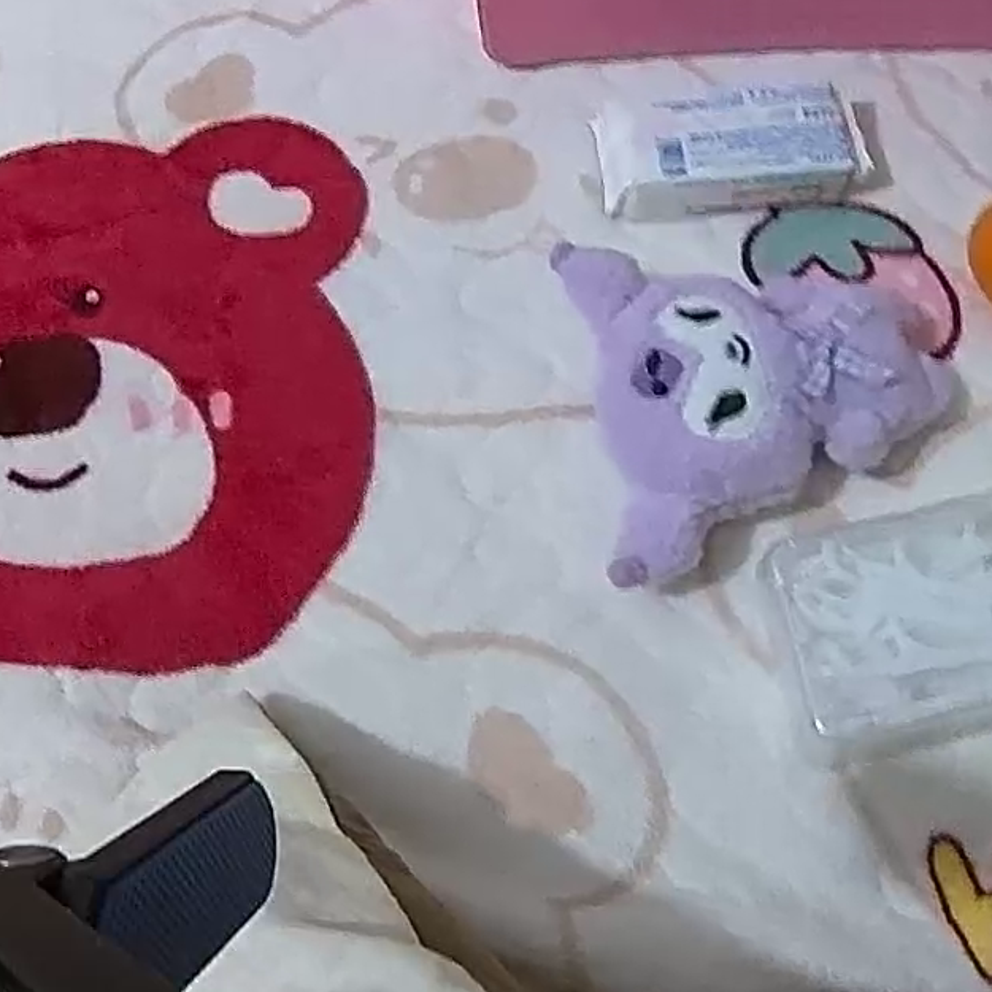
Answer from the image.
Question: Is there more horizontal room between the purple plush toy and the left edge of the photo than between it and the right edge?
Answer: Yes.

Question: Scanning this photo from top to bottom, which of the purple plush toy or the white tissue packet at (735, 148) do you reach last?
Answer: The purple plush toy.

